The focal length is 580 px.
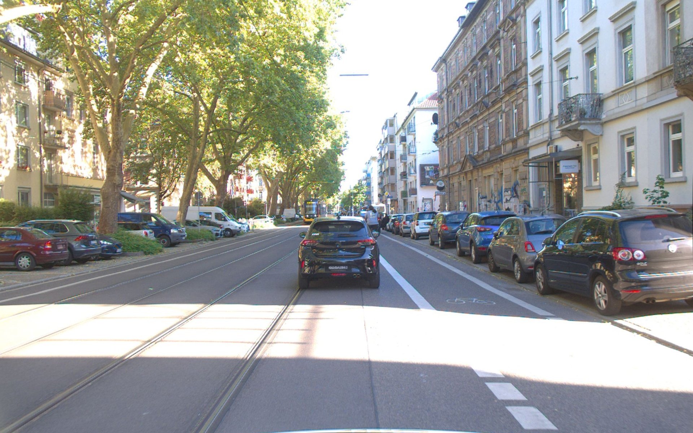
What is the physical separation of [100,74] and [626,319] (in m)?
25.9

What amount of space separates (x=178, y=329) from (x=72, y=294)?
18.5ft

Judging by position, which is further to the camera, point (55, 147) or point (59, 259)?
point (55, 147)

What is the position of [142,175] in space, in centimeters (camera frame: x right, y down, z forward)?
(-2333, -401, 6496)

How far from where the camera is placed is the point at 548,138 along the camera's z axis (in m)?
28.6

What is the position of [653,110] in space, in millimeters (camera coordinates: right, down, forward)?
(10127, -3292, 19561)

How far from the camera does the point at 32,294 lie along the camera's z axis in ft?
44.3

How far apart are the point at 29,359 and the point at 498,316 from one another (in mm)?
6356

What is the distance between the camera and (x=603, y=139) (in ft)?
76.4

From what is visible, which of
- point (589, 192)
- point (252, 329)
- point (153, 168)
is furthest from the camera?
point (153, 168)

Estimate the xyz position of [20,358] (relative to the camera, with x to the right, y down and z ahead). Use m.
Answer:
(-3.80, 1.58, 6.66)

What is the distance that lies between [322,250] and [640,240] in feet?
18.3

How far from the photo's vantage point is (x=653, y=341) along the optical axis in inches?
295

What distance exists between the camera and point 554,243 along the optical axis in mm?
11359

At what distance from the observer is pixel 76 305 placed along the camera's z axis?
10.9m

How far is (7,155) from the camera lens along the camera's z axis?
125 feet

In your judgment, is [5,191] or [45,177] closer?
[5,191]

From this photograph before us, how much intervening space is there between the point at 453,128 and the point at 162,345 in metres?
46.3

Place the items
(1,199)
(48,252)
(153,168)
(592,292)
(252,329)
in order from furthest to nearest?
(153,168) → (1,199) → (48,252) → (592,292) → (252,329)

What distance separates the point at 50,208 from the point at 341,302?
134ft

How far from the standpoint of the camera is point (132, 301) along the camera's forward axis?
11146 mm

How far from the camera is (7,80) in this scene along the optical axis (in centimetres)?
3836

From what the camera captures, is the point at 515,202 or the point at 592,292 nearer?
the point at 592,292
